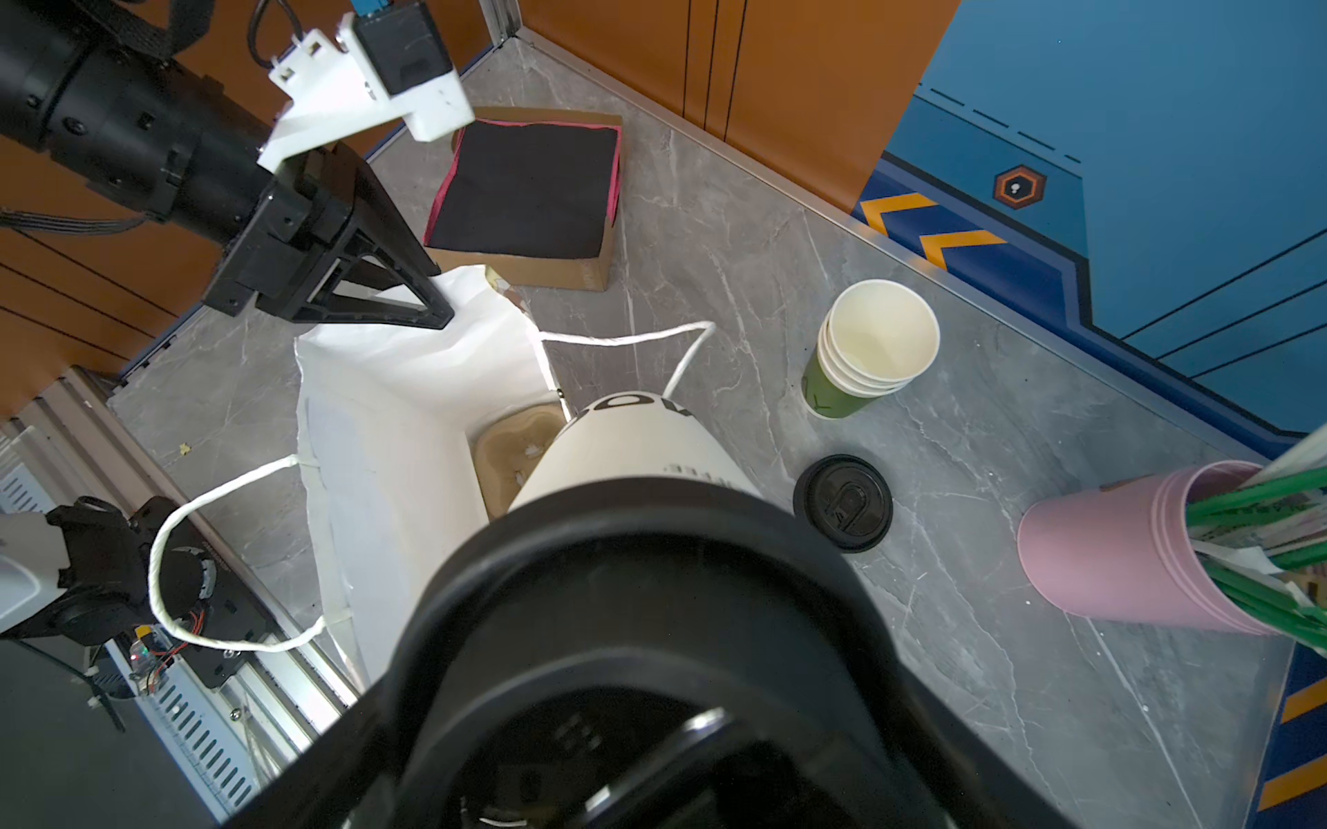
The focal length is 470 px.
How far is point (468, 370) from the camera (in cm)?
33.6
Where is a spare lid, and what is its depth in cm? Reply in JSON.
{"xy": [842, 503], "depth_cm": 44.5}
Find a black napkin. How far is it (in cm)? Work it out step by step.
Position in the image: (527, 191)
Opposite edges: (450, 182), (608, 196)
Size in the image = √((608 − 450)² + (196 − 182)²) = 159 px
True size ≈ 19.6 cm
Depth = focal length × true size / size in the image = 470 × 19.6 / 159 = 57.9 cm
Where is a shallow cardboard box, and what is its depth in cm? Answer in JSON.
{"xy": [531, 277], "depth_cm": 55.4}
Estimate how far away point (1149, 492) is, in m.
0.35
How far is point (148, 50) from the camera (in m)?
0.18
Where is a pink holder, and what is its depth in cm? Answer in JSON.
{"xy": [1106, 560], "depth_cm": 37.4}
